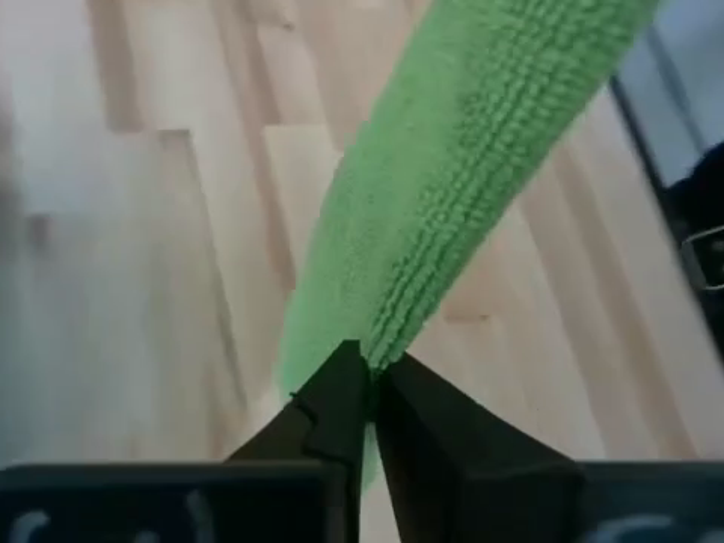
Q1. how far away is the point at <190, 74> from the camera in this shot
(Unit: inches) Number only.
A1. 11.1

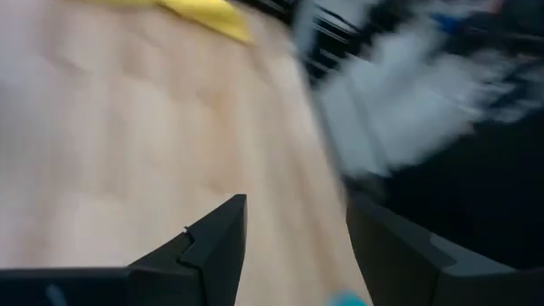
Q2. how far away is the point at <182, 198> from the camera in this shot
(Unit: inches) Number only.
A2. 12.0

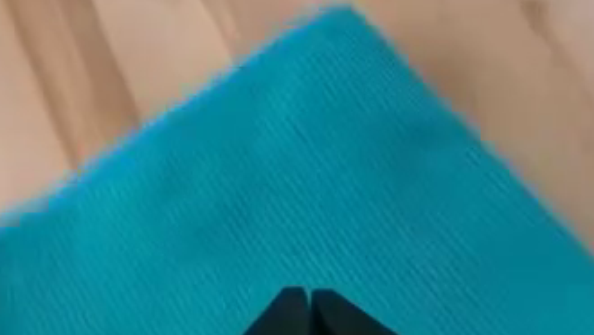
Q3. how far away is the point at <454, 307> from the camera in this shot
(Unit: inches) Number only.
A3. 5.6

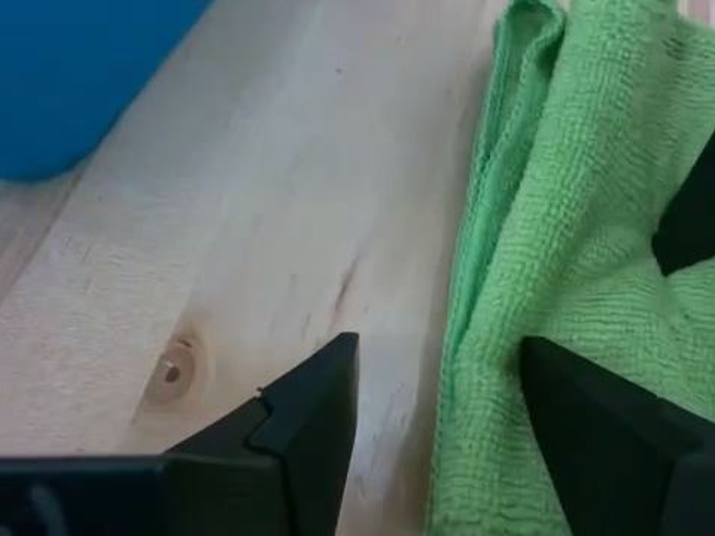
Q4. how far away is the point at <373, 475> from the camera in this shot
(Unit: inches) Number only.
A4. 4.1

